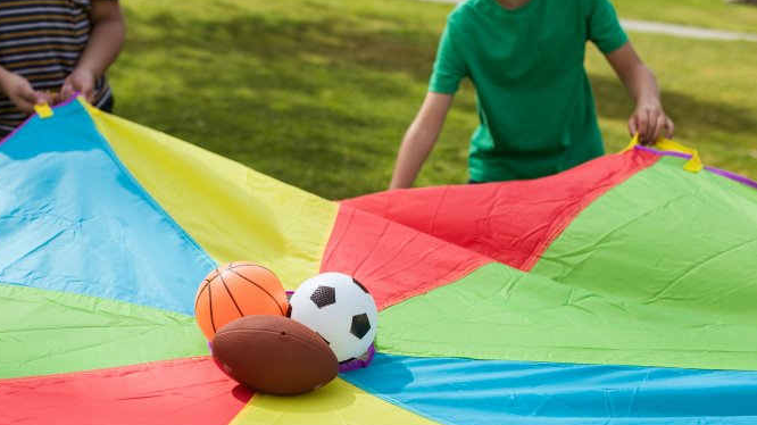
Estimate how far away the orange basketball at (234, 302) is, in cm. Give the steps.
Edge pixels: (194, 311), (281, 282)
Actual span ≈ 21.6 cm
Span in the image = sqrt((281 - 194)^2 + (311 - 282)^2) = 92 px
Focal length ≈ 960 px
Distance from the camera = focal length * actual span / span in the image = 960 * 21.6 / 92 = 225.4 cm
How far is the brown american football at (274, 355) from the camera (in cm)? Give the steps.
Edge pixels: (212, 357), (336, 357)
Actual span ≈ 26.4 cm
Span in the image = 336 - 212 = 124 px
Distance from the camera = focal length * actual span / span in the image = 960 * 26.4 / 124 = 204.4 cm
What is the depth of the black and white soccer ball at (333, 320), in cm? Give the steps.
Edge pixels: (299, 285), (370, 359)
Actual span ≈ 23.7 cm
Span in the image = sqrt((370 - 299)^2 + (359 - 285)^2) = 103 px
Distance from the camera = focal length * actual span / span in the image = 960 * 23.7 / 103 = 220.9 cm
